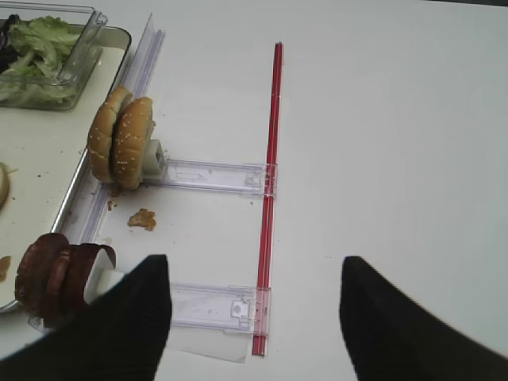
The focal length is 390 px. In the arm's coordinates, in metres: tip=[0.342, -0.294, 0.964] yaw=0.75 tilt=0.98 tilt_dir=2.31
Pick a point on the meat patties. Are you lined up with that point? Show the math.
Meat patties: at (55, 274)
Spot straight below the gripper: (249, 371)
Error right in the image ≈ -0.139 m
Error up in the image ≈ 0.053 m
Image right, in the arm's axes = (cos(yaw), sin(yaw)) = (cos(0.75), sin(0.75)) = (0.732, 0.682)
Image up, in the arm's axes = (-sin(yaw), cos(yaw)) = (-0.682, 0.732)
Move = error right × image right + error up × image up = -0.139 × (0.732, 0.682) + 0.053 × (-0.682, 0.732) = (-0.138, -0.056) m
New position = tip + move = (0.342, -0.294) + (-0.138, -0.056) = (0.204, -0.350) m
Length of the move = √((-0.138)² + (-0.056)²) = 0.149 m
Lined up (within 0.02 m)? 0.149 ≥ 0.02, so no
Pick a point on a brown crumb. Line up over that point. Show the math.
Brown crumb: at (142, 218)
Spot straight below the gripper: (249, 371)
Error right in the image ≈ -0.104 m
Error up in the image ≈ 0.131 m
Image right, in the arm's axes = (cos(yaw), sin(yaw)) = (cos(0.75), sin(0.75)) = (0.732, 0.682)
Image up, in the arm's axes = (-sin(yaw), cos(yaw)) = (-0.682, 0.732)
Move = error right × image right + error up × image up = -0.104 × (0.732, 0.682) + 0.131 × (-0.682, 0.732) = (-0.165, 0.025) m
New position = tip + move = (0.342, -0.294) + (-0.165, 0.025) = (0.177, -0.269) m
Length of the move = √((-0.165)² + 0.025²) = 0.167 m
Already lined up (within 0.02 m)? 0.167 ≥ 0.02, so no
